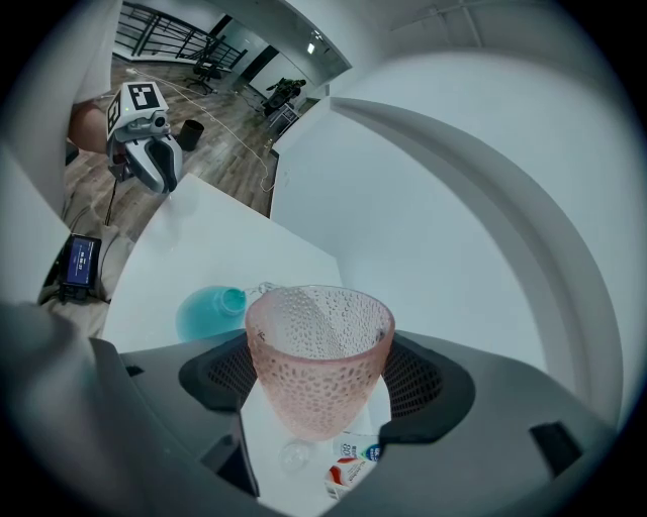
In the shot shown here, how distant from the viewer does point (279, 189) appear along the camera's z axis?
1.71 meters

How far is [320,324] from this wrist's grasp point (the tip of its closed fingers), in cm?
0.7

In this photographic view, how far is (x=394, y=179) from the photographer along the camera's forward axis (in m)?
0.69

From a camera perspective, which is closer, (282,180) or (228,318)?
(228,318)

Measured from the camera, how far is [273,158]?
2.33 metres

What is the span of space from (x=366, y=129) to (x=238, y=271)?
1.46 meters

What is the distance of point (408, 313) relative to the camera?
0.45 meters

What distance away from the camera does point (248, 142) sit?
6.344ft

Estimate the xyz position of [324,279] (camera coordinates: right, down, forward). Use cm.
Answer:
(0.5, 7.5, 52.1)

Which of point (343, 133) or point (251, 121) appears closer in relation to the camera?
point (343, 133)

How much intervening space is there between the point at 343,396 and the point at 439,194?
0.73m

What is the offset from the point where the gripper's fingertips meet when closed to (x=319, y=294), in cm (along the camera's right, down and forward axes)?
(0.5, -2.7, 0.1)

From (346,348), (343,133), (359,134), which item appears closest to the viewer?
(346,348)

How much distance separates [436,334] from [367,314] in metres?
0.46

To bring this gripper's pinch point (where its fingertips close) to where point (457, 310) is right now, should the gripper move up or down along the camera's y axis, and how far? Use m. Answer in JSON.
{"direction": "down", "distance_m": 0.106}

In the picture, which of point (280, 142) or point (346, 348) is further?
point (280, 142)

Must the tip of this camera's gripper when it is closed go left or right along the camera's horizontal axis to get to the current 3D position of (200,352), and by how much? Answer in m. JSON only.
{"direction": "left", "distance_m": 0.045}

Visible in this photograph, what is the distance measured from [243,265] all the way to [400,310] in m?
0.49

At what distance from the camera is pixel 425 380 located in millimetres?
47

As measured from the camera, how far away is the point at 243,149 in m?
1.76

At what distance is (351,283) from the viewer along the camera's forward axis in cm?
64.1

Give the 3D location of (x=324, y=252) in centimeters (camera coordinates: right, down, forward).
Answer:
(0.6, -1.8, 60.8)

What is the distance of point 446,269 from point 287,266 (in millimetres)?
499

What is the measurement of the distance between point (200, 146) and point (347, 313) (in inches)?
81.89

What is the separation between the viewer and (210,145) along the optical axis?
4.218 feet

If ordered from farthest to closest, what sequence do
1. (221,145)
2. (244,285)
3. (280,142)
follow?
(280,142), (221,145), (244,285)

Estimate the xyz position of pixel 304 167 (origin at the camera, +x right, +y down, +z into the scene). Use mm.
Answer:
(-189, -967, 1489)
